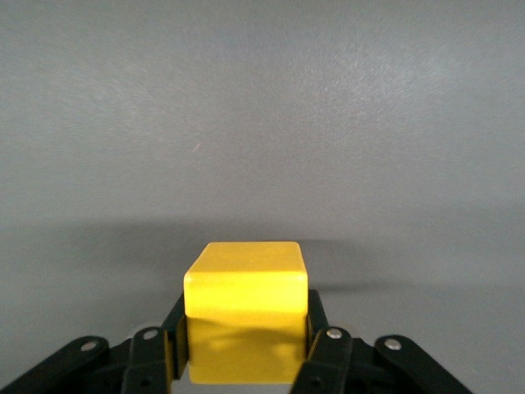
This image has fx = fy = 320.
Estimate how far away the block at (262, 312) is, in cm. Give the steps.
True span ≈ 5.1 cm
Edges: (184, 312), (308, 312)
Apparent span = 308 − 184 = 124 px
Distance = focal length × true span / apparent span = 320 × 5.1 / 124 = 13.2 cm
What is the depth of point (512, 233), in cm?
21.3
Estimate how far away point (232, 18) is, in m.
0.20
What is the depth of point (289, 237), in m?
0.21
